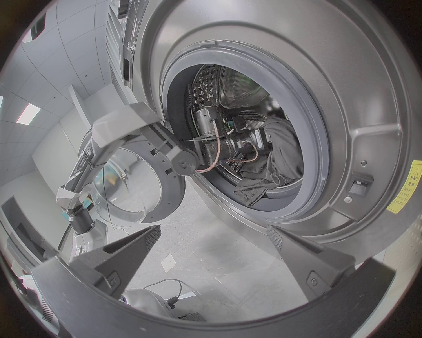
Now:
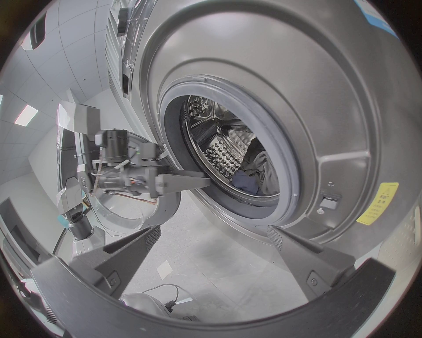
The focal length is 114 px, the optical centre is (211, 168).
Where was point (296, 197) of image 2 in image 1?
[323, 182]
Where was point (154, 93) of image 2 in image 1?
[156, 74]
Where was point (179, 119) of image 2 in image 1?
[183, 103]
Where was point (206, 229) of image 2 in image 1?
[210, 223]
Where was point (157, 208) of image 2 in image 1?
[160, 201]
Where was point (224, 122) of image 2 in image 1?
[231, 110]
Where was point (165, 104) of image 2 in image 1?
[169, 81]
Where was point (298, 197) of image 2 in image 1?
[326, 181]
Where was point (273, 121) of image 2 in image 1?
[300, 84]
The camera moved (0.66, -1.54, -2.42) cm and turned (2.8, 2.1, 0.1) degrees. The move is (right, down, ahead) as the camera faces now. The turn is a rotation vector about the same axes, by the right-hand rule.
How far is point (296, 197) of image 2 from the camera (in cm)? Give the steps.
Same point in image 1: (323, 182)
Lens distortion: too large to triangulate
Estimated depth ~ 10.3 cm
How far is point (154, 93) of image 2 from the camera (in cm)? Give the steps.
Same point in image 1: (156, 74)
Lens distortion: too large to triangulate
Estimated depth ~ 18.8 cm
